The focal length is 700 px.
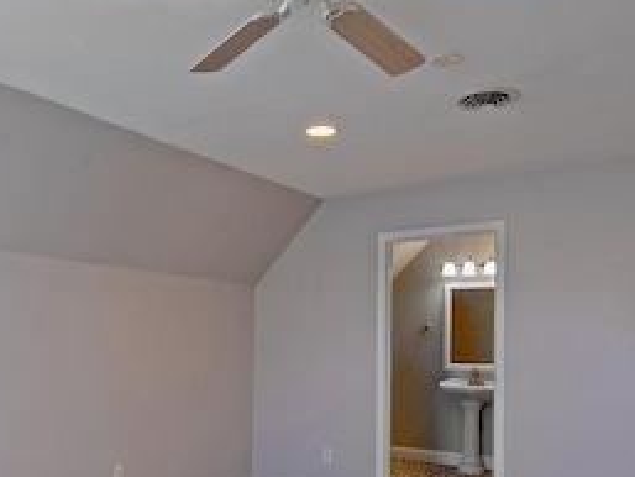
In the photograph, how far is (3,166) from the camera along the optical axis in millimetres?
3679

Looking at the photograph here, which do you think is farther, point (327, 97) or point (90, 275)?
point (90, 275)

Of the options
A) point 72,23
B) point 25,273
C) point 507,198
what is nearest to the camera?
point 72,23

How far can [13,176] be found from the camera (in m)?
3.76

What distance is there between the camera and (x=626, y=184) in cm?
478

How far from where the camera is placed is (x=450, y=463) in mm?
7279

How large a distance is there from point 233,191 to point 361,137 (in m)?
1.21

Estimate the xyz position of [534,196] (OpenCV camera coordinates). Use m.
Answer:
(1.46, -0.25, 5.08)

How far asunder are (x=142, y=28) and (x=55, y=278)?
83.2 inches

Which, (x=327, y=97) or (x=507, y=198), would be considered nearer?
(x=327, y=97)

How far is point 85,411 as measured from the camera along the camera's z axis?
174 inches

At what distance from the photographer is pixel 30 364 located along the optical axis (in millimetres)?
4098

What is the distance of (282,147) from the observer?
4427 millimetres

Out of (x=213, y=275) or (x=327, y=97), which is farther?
(x=213, y=275)

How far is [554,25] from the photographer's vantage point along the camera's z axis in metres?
2.91

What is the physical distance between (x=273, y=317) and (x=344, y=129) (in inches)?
91.9

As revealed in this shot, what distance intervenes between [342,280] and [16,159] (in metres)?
2.81

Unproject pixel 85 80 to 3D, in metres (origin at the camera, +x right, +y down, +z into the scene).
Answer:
(-1.09, -0.72, 3.33)

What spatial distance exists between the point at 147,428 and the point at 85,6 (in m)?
3.17

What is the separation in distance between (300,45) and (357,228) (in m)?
2.85

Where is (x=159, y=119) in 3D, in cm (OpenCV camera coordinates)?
(-87, -62, 389)

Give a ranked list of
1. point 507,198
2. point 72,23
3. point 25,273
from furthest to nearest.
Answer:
1. point 507,198
2. point 25,273
3. point 72,23

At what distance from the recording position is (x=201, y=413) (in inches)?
212
